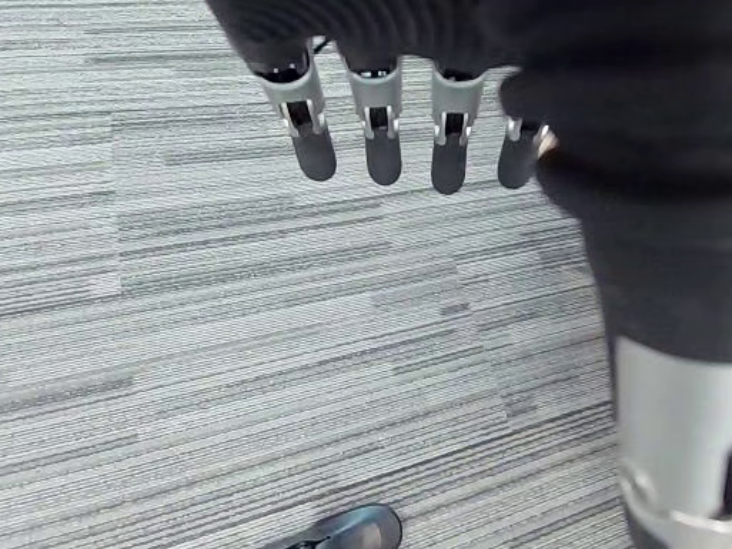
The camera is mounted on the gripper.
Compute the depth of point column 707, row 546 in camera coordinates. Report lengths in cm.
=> About 7.2 centimeters
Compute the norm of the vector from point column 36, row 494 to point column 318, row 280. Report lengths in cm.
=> About 35.6 centimeters
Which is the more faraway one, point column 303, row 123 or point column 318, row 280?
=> Point column 318, row 280
